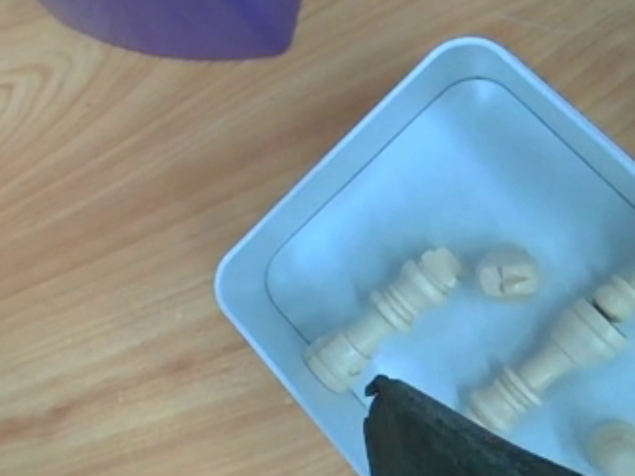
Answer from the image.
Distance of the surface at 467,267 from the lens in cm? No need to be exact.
about 28 cm
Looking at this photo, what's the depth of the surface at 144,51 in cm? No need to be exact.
about 30 cm
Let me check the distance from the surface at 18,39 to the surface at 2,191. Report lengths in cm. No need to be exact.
about 6 cm
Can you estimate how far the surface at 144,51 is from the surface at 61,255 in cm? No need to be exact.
about 8 cm
